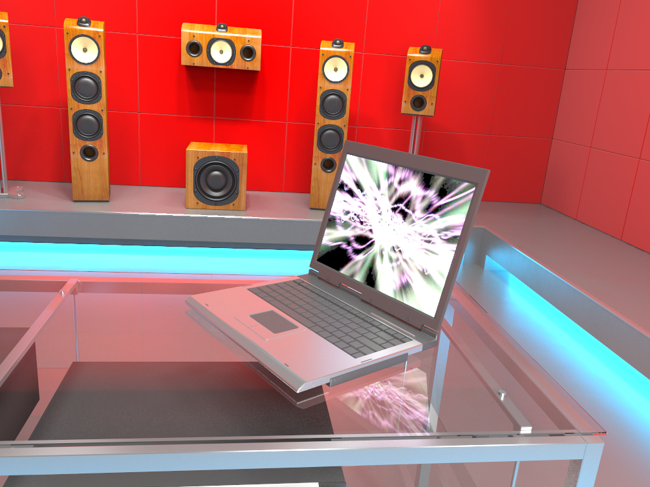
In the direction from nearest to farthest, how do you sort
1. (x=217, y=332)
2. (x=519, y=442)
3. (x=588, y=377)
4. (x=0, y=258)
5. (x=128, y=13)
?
(x=519, y=442), (x=217, y=332), (x=588, y=377), (x=0, y=258), (x=128, y=13)

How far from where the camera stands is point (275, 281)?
1.09 m

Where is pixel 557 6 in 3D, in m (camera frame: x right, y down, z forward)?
(1.63, -1.66, 4.03)

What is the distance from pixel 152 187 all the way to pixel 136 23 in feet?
3.51

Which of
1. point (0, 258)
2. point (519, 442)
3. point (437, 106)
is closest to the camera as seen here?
point (519, 442)

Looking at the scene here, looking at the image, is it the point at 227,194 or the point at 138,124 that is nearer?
the point at 227,194

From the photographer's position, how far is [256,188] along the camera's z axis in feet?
13.5

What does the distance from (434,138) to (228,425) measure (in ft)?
12.3

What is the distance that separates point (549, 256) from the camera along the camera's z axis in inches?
121

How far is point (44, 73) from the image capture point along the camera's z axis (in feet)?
12.2

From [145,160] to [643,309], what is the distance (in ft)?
10.2

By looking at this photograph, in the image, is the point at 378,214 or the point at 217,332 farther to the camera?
the point at 378,214

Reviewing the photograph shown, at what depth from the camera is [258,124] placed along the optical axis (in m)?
3.99

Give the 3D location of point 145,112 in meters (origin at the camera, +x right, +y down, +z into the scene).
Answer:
(-1.21, -0.88, 3.87)

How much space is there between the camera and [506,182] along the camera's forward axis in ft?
14.3

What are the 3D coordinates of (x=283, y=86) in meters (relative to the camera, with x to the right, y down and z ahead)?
(-0.28, -1.08, 3.94)

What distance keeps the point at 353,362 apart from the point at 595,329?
1989 millimetres

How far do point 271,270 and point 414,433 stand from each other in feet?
8.54

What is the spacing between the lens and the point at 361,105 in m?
4.05

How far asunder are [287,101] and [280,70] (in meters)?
0.21

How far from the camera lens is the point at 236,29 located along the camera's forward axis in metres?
3.63

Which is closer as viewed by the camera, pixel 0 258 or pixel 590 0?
pixel 0 258

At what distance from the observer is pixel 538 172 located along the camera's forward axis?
438 centimetres
